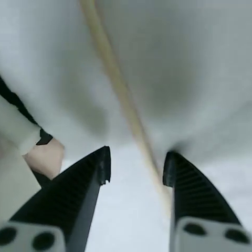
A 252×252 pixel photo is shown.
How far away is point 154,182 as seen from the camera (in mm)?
150

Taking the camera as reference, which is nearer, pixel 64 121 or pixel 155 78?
pixel 155 78

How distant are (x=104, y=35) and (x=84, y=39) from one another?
0.038 feet

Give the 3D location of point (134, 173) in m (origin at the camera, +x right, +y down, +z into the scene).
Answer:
(0.005, 0.030, 0.152)

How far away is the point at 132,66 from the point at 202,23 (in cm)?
3.5

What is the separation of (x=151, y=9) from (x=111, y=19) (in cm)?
1.8

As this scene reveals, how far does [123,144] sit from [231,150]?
5.9 cm

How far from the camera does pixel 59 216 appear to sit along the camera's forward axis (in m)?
0.086

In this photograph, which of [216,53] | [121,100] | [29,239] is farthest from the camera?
[121,100]

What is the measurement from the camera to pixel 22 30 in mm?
121

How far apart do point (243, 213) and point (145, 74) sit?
10.1 cm

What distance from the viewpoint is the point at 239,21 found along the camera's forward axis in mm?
89

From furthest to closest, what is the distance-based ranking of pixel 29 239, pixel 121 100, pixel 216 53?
pixel 121 100 → pixel 216 53 → pixel 29 239

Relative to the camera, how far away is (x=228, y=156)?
0.401 ft

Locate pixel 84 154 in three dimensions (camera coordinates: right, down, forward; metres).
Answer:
(-0.027, 0.019, 0.157)

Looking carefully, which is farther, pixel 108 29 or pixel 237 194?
pixel 237 194

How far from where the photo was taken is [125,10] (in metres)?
0.099

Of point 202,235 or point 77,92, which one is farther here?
point 77,92

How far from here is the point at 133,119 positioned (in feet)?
0.419

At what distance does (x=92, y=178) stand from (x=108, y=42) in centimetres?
6.3

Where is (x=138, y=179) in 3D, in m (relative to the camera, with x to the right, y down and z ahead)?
(0.008, 0.035, 0.155)

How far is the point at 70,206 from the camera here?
0.299 feet

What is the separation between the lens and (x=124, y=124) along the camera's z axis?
0.439 feet
